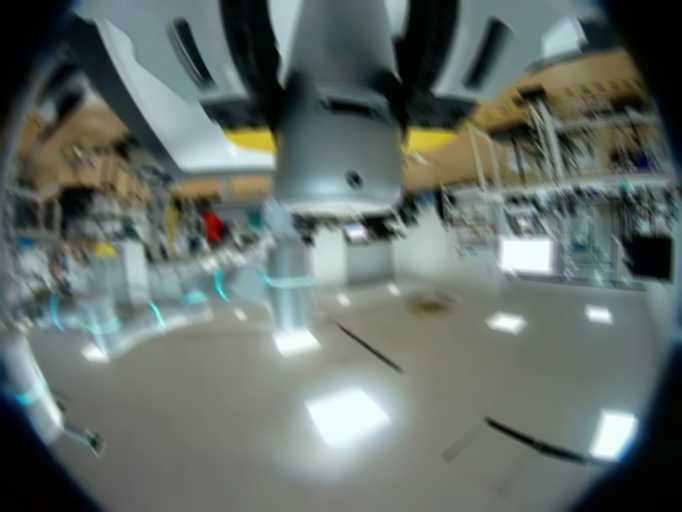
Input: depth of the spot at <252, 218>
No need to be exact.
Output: 2.0 metres
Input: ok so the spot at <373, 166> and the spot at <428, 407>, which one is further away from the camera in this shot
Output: the spot at <428, 407>
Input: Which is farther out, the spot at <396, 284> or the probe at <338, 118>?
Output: the spot at <396, 284>
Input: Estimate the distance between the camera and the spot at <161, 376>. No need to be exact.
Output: 1.9 metres
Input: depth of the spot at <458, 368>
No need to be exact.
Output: 2.1 metres
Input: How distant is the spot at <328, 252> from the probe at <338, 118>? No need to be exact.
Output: 5.2 metres
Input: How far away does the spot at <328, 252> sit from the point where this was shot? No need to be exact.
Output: 5.3 metres
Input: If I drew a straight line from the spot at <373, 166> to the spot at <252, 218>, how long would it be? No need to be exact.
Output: 2.1 metres
